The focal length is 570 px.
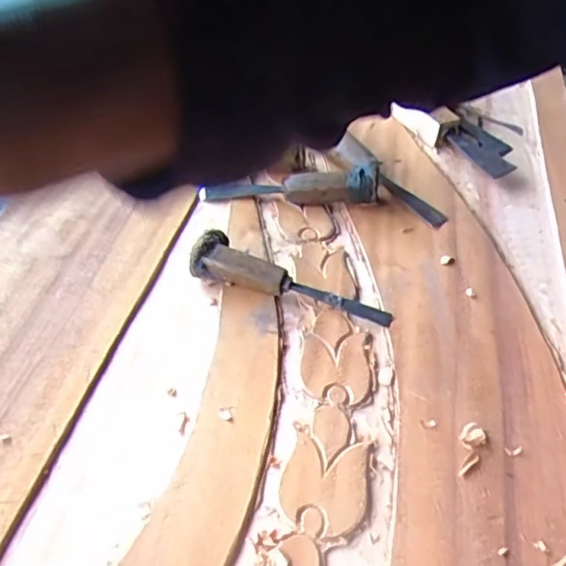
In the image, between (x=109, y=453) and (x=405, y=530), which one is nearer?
(x=405, y=530)

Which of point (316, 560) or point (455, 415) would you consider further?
point (455, 415)

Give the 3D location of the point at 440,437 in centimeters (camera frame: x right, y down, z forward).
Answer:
(11.0, 10.8, 39.9)

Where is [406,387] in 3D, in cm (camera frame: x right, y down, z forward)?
(9.3, 7.9, 42.8)

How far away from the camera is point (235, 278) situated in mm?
495

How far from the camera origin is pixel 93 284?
50.6 centimetres

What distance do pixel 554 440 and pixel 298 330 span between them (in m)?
0.205

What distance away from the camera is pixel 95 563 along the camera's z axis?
34.6cm

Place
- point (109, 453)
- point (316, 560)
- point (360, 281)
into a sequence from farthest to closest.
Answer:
point (360, 281), point (109, 453), point (316, 560)

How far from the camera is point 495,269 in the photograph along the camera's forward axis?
0.523 metres

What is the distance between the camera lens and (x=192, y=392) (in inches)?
16.95

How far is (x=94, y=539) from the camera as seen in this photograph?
0.354 meters

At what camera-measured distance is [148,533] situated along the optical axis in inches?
13.87

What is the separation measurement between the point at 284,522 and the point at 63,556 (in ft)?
0.449

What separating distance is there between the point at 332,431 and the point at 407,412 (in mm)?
57

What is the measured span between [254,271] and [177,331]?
3.22 inches

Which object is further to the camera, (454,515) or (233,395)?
(233,395)

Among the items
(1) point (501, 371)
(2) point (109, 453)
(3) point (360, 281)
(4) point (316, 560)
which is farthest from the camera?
(3) point (360, 281)

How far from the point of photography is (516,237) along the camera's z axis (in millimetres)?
557

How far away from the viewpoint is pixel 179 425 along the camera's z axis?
0.413 metres

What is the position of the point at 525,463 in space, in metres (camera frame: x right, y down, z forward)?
(0.164, 0.122, 0.385)

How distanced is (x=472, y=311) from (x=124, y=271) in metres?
0.309

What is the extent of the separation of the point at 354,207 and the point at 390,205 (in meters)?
0.045
